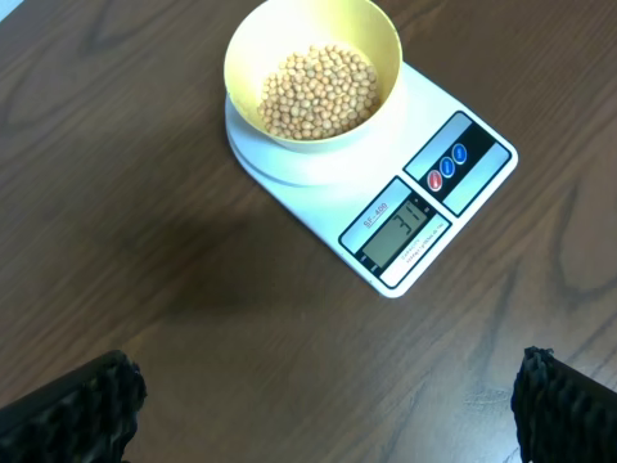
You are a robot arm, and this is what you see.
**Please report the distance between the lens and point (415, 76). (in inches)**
13.0 inches

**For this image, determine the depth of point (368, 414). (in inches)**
11.5 inches

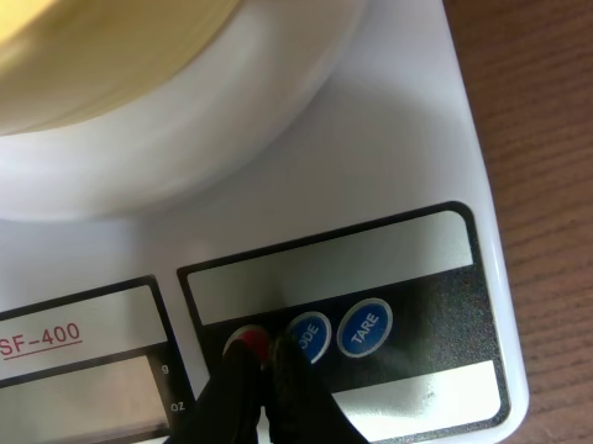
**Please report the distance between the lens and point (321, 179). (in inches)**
3.6 inches

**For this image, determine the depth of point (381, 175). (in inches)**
3.6 inches

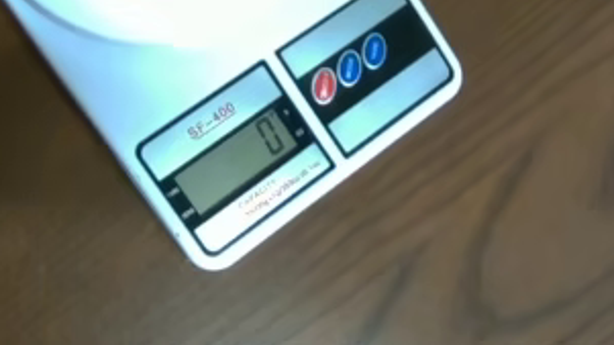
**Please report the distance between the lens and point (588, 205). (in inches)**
13.3 inches

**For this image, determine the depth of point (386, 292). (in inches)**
11.9 inches

